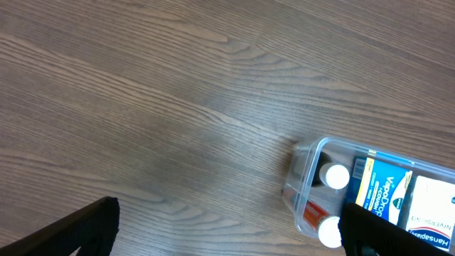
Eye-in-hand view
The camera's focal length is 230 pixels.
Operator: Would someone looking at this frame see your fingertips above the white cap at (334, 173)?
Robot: No.
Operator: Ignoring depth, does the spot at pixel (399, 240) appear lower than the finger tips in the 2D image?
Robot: Yes.
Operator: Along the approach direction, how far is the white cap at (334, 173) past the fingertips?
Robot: Roughly 154 millimetres.
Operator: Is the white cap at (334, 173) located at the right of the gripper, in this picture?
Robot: Yes.
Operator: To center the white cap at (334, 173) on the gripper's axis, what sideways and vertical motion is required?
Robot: 127 millimetres to the right, then 97 millimetres down.
